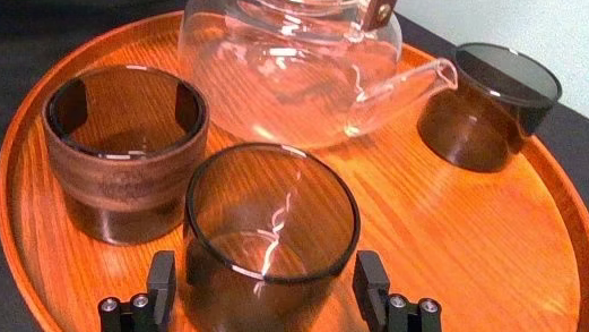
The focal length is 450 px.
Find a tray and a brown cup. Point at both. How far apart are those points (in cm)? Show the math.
Tray: pixel (504, 247), depth ≈ 24.2 cm
Brown cup: pixel (126, 128), depth ≈ 23.8 cm
Difference in the image plane ≈ 21.6 cm
Depth difference = 24.2 − 23.8 = 0.4 cm
Distance = √(difference in the image plane² + depth difference²) = √(21.6² + 0.4²) = 21.6 cm
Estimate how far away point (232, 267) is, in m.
0.15
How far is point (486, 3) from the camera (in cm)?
41.7
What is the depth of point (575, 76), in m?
0.38
